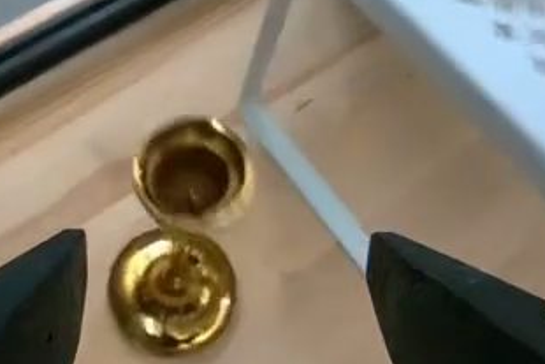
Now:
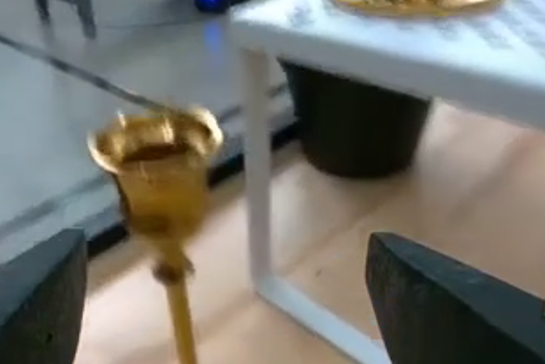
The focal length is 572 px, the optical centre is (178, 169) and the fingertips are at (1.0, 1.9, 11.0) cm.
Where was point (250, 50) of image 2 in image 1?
out of view
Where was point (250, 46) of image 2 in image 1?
out of view
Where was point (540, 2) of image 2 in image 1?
out of view
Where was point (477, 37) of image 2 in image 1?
[528, 38]
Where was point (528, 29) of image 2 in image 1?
out of view
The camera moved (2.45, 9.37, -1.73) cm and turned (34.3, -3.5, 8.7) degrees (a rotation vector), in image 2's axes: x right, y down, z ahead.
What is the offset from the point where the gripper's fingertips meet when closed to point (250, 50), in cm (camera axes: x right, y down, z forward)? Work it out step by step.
Match in image 1: out of view, so can't triangulate
Depth ≈ 24.0 cm
Right of the camera = (x − centre x) × depth / focal length = (250 − 178) × 24.0 / 572 = 3.0 cm
Down from the camera = (y − centre y) × depth / focal length = (50 − 169) × 24.0 / 572 = -5.0 cm
From the fingertips = (right, down, depth) − fingertips = (3.0, -5.0, 24.0) − (1.0, 1.9, 11.0) = (2.0, -6.9, 13.0) cm
Is that point where the fingertips would close? no
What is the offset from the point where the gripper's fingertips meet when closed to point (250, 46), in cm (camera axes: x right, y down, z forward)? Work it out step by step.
Match in image 1: out of view, so can't triangulate
Depth ≈ 23.8 cm
Right of the camera = (x − centre x) × depth / focal length = (250 − 178) × 23.8 / 572 = 3.0 cm
Down from the camera = (y − centre y) × depth / focal length = (46 − 169) × 23.8 / 572 = -5.1 cm
From the fingertips = (right, down, depth) − fingertips = (3.0, -5.1, 23.8) − (1.0, 1.9, 11.0) = (2.0, -7.0, 12.8) cm
Is that point where the fingertips would close? no
